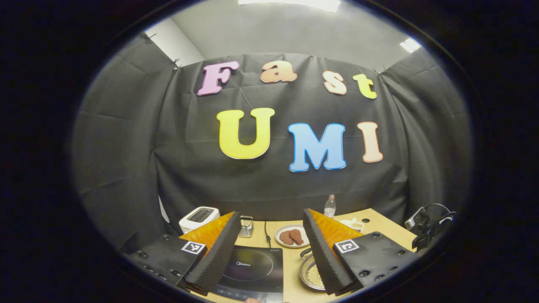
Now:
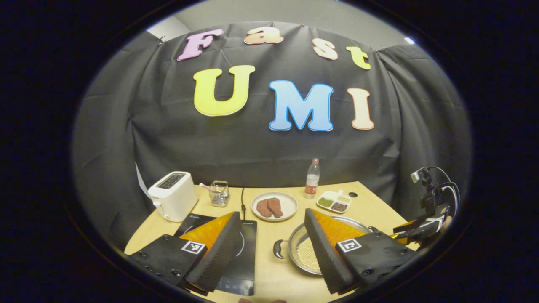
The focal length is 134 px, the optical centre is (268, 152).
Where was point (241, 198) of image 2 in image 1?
[264, 229]
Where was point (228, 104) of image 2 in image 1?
[252, 148]
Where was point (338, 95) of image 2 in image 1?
[349, 132]
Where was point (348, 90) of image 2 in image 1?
[358, 125]
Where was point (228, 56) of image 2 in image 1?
[247, 95]
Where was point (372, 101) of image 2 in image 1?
[380, 132]
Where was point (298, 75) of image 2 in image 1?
[313, 116]
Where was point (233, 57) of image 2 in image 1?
[252, 98]
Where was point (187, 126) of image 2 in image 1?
[213, 165]
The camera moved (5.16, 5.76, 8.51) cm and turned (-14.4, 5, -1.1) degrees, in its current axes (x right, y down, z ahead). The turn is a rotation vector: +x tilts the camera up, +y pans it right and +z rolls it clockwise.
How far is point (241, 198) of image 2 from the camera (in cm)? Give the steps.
In image 1: (264, 229)
Lens distortion: too large to triangulate
Estimated depth: about 66.5 cm
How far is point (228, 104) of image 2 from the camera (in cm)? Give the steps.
In image 1: (252, 148)
Lens distortion: too large to triangulate
Estimated depth: about 62.3 cm
